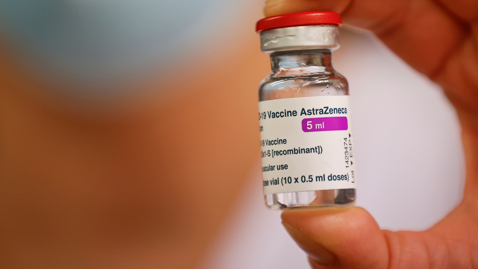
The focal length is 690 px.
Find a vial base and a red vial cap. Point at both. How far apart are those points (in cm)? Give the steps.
Vial base: at (311, 198), depth ≈ 17.9 cm
Red vial cap: at (299, 20), depth ≈ 17.5 cm
Offset across the image ≈ 4.6 cm
Depth offset = 17.9 − 17.5 = 0.4 cm
Distance = √(offset across the image² + depth offset²) = √(4.6² + 0.4²) = 4.6 cm
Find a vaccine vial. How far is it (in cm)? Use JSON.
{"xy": [305, 115], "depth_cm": 16.9}
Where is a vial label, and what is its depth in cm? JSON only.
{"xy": [306, 144], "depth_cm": 16.9}
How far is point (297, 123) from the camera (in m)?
0.170
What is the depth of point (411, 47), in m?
0.211
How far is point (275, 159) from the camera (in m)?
0.172
